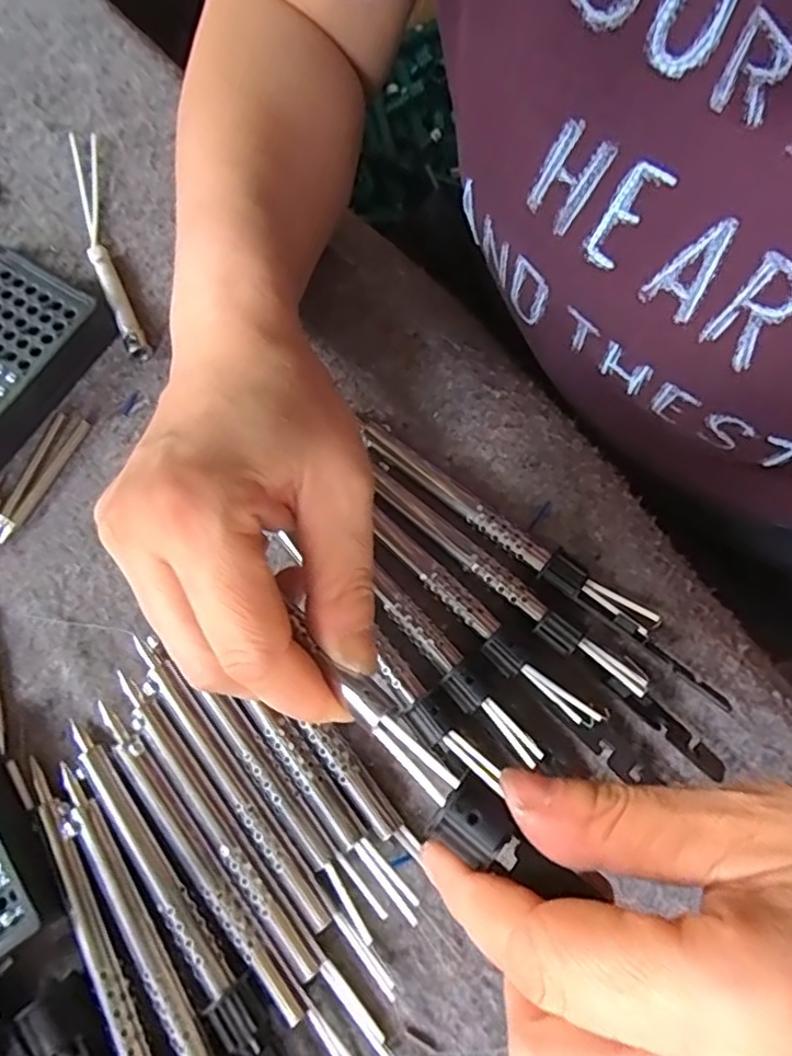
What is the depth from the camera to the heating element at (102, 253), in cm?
32.0
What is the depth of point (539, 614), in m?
0.250
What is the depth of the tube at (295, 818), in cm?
24.0
